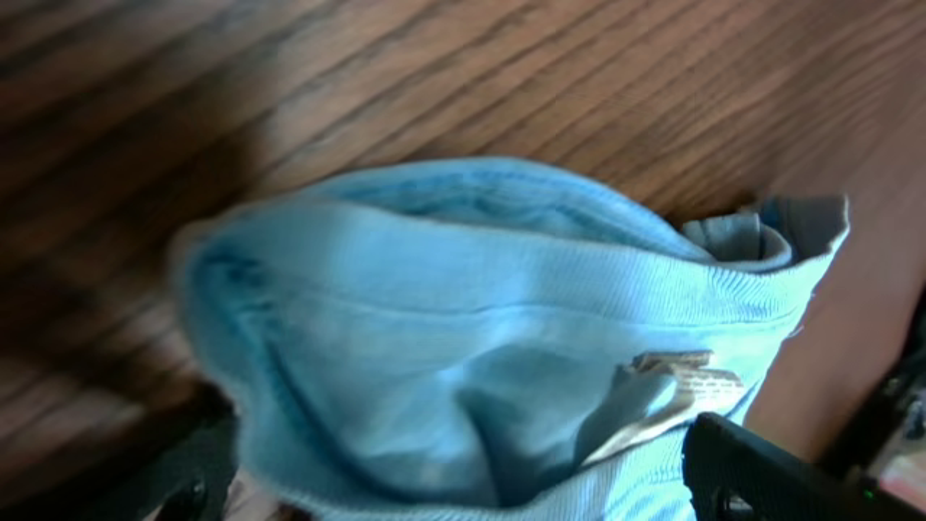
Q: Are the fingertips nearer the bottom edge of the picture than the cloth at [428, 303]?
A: yes
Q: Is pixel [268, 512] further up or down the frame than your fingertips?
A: down
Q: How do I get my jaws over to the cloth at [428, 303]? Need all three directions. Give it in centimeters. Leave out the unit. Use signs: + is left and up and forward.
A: +0.6, +2.6, +0.6
